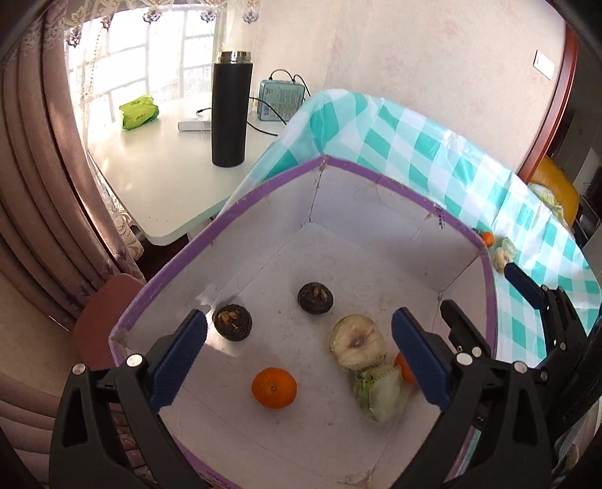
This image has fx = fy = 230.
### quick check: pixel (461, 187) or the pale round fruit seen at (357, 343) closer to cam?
the pale round fruit seen at (357, 343)

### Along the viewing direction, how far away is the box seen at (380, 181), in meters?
0.271 meters

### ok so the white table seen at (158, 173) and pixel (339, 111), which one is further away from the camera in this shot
the white table seen at (158, 173)

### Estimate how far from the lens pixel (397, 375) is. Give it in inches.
7.3 inches

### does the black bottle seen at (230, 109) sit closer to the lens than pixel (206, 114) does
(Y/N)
Y

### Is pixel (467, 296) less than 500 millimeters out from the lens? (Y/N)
Y

